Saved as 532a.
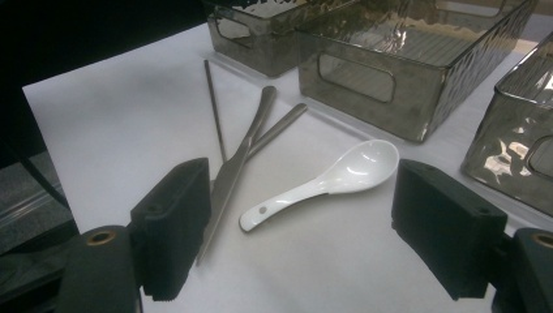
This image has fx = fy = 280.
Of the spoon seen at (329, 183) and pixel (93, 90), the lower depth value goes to the spoon seen at (329, 183).
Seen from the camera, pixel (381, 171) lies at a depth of 22.9 cm.
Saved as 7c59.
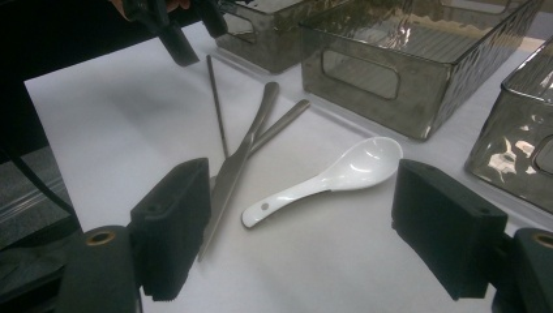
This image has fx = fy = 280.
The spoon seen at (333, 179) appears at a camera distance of 23.0 cm.
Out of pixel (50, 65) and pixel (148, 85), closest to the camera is pixel (148, 85).
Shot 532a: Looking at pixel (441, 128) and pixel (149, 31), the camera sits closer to pixel (441, 128).
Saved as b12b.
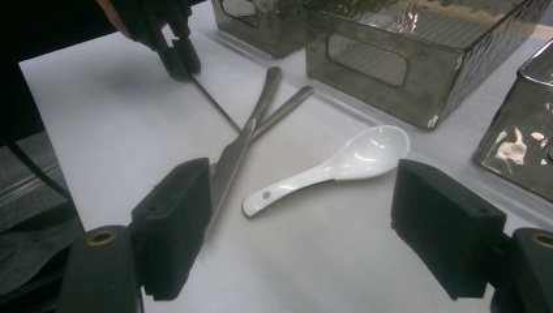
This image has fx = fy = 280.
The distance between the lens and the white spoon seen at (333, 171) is 22.0 cm.
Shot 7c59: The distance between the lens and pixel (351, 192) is 22.5 cm.
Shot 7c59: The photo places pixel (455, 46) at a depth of 37.7 cm.
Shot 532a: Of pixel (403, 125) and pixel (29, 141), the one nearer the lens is pixel (403, 125).
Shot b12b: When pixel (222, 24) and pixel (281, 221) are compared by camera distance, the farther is pixel (222, 24).
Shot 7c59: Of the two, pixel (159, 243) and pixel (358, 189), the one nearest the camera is pixel (159, 243).
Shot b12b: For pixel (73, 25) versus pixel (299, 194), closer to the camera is pixel (299, 194).
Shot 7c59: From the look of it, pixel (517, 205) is 20.2 cm from the camera.
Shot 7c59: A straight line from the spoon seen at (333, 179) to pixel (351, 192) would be 1.8 cm long.
